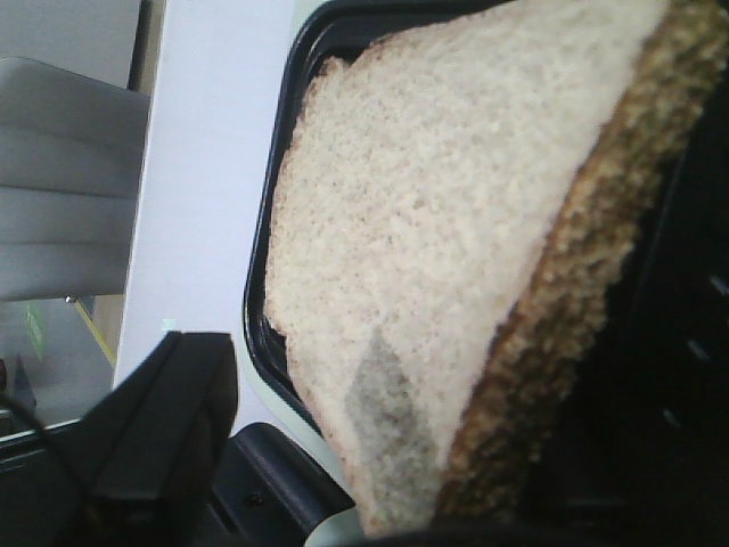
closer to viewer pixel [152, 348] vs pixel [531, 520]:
Pixel [531, 520].
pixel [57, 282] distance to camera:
45.4 inches.
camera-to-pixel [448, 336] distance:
4.5 inches.
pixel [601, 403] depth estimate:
3.6 inches.
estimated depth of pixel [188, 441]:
3.2 inches.
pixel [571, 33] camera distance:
4.0 inches.
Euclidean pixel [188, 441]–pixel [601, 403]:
2.6 inches.
